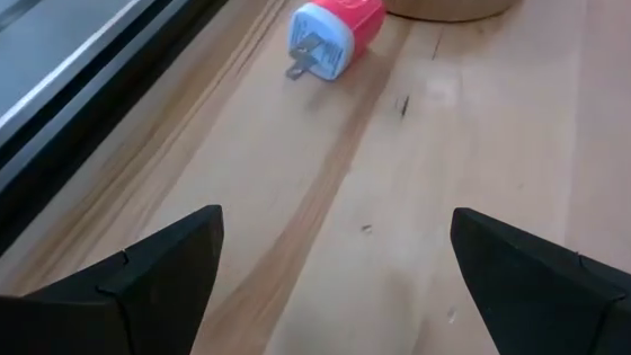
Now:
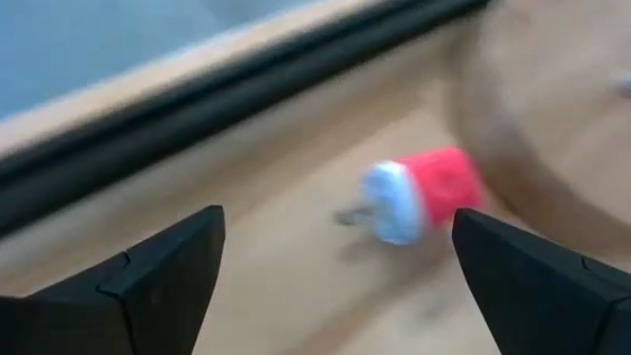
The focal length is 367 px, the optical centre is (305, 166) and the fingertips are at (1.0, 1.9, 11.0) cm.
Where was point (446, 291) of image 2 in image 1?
[402, 87]
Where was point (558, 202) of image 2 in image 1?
out of view
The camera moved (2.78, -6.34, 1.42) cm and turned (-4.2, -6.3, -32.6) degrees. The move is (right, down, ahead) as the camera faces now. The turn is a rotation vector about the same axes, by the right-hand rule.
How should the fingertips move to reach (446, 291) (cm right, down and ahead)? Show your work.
Match in image 1: (402, 87)
Lens distortion: small
Corrected for the turn = (402, 87) rotated by (4.2, 6.3, 32.6) degrees = (483, 136)
Shift in y = 136 - 291 = -155 px
Pixels from centre = 136 - 166 = -30 px
Depth = (focal length * move down - pixels from centre * move ahead) / shift = (367 * (-6.34) - (-30) * 1.42) / (-155) = (-2326.78 - (-42.6)) / (-155) = -2284.18 / (-155) = 14.7 cm
Right of the camera = (x - centre x) * depth / focal length = (446 - 305) * 14.7 / 367 = 5.6 cm
Down from the camera = (y - centre y) * depth / focal length = (291 - 166) * 14.7 / 367 = 5.0 cm
Offset = (right, down, depth) - fingertips = (5.6, 5.0, 14.7) - (1.0, 1.9, 11.0) = (4.6, 3.1, 3.7) cm
Is that point where the fingertips would close? no
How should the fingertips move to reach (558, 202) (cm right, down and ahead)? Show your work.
Match in image 1: out of view, so can't triangulate
Estimated depth ~ 14.5 cm
Right of the camera = (x - centre x) * depth / focal length = (558 - 305) * 14.5 / 367 = 10.0 cm
Down from the camera = (y - centre y) * depth / focal length = (202 - 166) * 14.5 / 367 = 1.4 cm
Offset = (right, down, depth) - fingertips = (10.0, 1.4, 14.5) - (1.0, 1.9, 11.0) = (9.0, -0.5, 3.5) cm
Is that point where the fingertips would close? no
